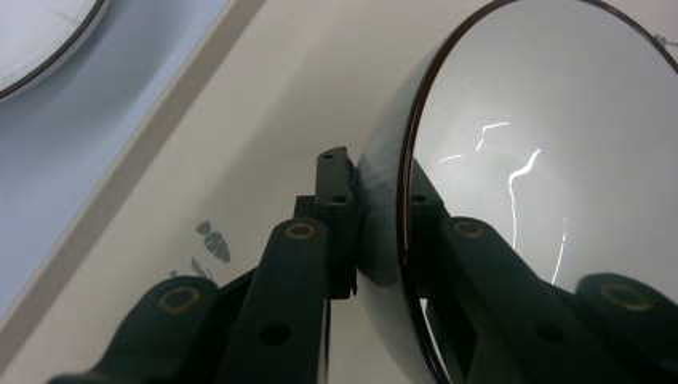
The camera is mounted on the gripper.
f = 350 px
(1) Distance of the spot at pixel (264, 84) from the lens? A rough figure will do.
Solution: 15cm
(2) Looking at this photo, what's the depth of the bowl located at (512, 160)? A rough figure will do.
Solution: 14cm
(3) Can you tell how far the spot at pixel (362, 362) is from the camera? A rough figure will do.
Solution: 16cm
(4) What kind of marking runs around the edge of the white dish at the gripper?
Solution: A dark brown rim line
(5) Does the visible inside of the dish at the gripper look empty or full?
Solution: Empty
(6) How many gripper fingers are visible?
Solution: Two
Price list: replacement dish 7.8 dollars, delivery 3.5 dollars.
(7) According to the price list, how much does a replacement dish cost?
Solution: A replacement dish costs 7.8 dollars.
